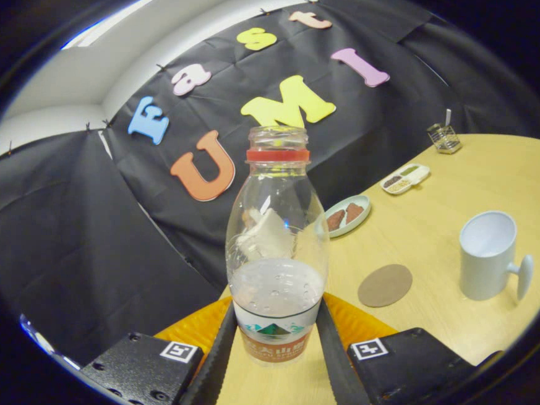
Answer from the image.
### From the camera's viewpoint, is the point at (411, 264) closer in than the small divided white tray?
Yep.

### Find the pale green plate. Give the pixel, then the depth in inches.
(347, 215), 22.2 inches

